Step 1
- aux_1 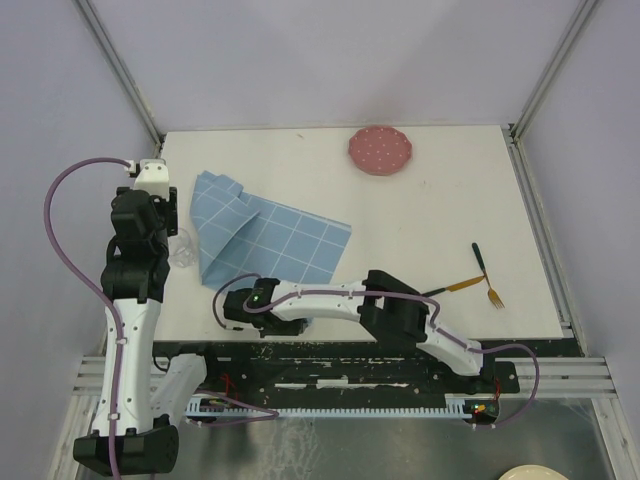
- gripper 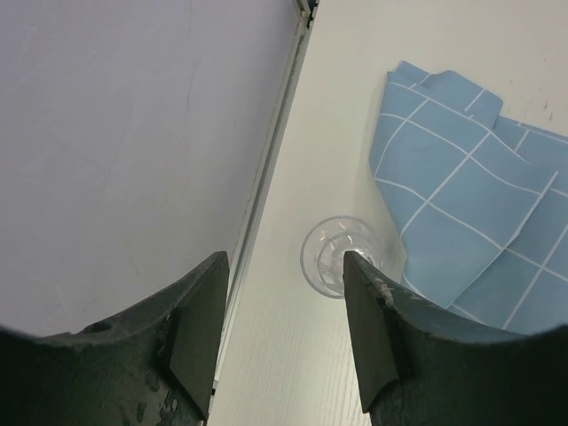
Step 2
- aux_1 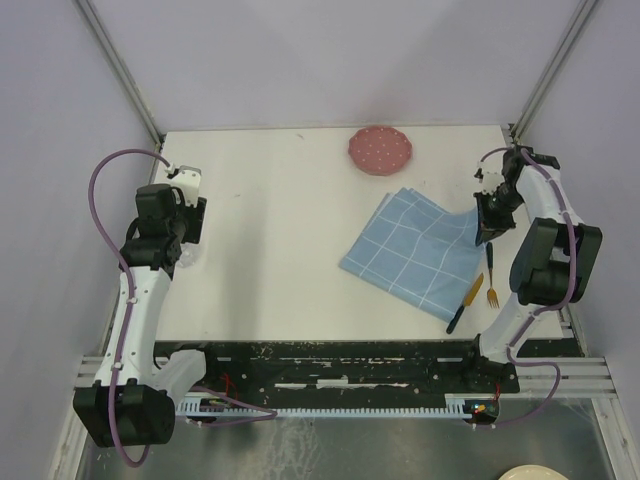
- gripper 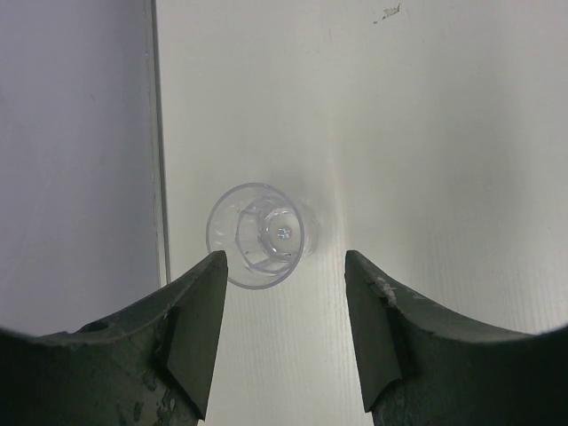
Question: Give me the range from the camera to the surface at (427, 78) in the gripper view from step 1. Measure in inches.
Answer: 18.3

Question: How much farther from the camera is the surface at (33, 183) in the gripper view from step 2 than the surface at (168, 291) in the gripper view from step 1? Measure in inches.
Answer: 8.4

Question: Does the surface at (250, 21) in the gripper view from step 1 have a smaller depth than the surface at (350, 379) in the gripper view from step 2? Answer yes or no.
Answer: No

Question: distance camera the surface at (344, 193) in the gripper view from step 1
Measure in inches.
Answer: 18.0

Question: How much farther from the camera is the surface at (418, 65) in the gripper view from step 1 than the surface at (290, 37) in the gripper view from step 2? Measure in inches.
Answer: 4.5

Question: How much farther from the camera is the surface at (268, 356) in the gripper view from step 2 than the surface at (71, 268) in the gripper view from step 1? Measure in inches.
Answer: 2.3

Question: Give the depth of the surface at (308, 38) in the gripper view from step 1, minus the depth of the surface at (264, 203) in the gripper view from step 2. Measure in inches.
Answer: 9.3

